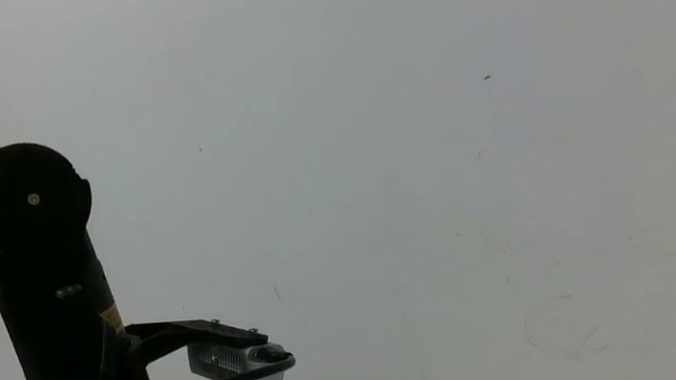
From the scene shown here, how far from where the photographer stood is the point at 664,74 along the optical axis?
0.57 m

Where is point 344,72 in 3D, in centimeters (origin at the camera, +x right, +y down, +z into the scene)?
(0.5, -9.0, 67.7)

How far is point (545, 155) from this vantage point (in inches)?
24.13

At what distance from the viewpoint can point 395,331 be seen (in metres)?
0.70

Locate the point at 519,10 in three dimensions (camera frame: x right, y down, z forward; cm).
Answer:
(12.3, -12.2, 60.3)

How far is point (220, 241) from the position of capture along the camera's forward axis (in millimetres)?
770

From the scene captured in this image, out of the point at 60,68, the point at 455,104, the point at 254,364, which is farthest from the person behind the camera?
the point at 60,68

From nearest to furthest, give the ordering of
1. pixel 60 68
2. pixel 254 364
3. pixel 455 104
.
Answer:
pixel 254 364 → pixel 455 104 → pixel 60 68

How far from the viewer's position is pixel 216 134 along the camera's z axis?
747 mm

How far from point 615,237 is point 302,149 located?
25.3 cm

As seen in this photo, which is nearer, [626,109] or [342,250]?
[626,109]

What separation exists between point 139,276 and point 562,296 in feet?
1.32

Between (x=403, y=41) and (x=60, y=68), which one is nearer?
(x=403, y=41)

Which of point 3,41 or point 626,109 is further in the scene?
point 3,41

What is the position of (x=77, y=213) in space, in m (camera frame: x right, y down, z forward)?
(-0.133, 0.012, 0.443)

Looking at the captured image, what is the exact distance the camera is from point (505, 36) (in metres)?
0.61

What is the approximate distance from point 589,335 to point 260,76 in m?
0.33

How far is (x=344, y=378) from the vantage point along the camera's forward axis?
73.5 centimetres

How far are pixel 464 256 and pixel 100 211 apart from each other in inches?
14.37

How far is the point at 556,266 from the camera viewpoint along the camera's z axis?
2.043ft

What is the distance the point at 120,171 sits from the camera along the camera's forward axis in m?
0.81

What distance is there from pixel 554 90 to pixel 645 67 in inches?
2.37

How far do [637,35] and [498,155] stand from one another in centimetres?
12.2
